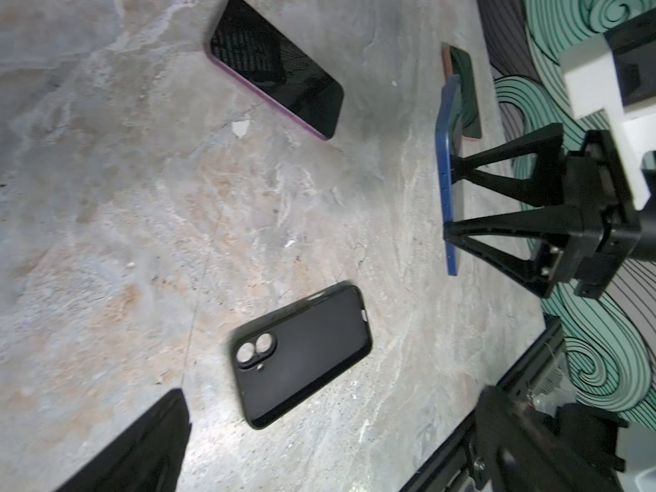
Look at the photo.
### The phone, relative to the gripper: left side or right side?
right

### Sideways, where's the case compared to the fingertips in cm?
left 2.5 cm

### Give me the depth of the case. Report lengths in cm.
about 29.9 cm

